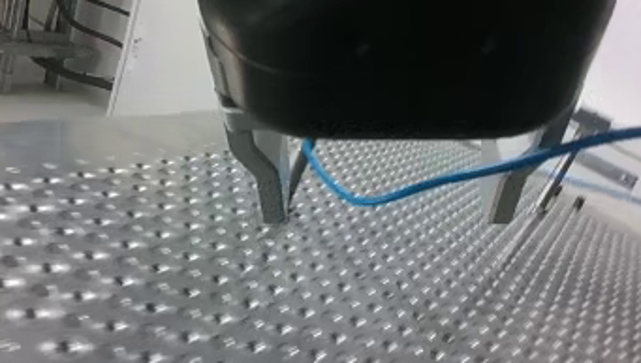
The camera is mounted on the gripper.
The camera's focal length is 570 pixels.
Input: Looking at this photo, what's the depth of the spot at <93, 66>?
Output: Approx. 207.1 centimetres.
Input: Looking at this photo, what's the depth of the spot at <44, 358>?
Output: Approx. 19.8 centimetres.
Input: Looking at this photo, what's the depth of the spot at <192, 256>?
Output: Approx. 28.4 centimetres.
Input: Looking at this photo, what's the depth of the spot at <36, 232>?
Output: Approx. 25.6 centimetres.
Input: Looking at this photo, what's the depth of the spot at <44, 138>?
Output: Approx. 33.2 centimetres.
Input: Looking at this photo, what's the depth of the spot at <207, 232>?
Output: Approx. 30.9 centimetres.
